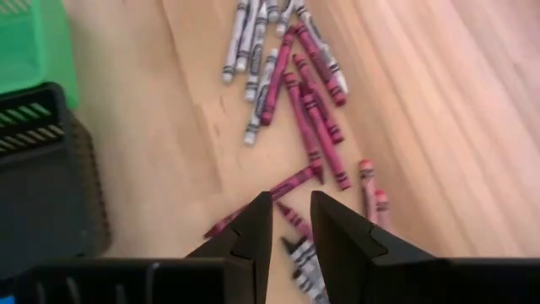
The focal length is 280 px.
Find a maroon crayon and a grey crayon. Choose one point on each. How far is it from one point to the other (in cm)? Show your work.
Maroon crayon: at (334, 89), depth ≈ 21.9 cm
Grey crayon: at (228, 74), depth ≈ 21.7 cm
Difference in the image plane ≈ 8.5 cm
Depth difference = 21.9 − 21.7 = 0.2 cm
Straight-line distance = √(difference in the image plane² + depth difference²) = √(8.5² + 0.2²) = 8.5 cm
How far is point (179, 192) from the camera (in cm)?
20.0
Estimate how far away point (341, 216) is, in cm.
8.1
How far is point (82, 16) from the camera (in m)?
0.228
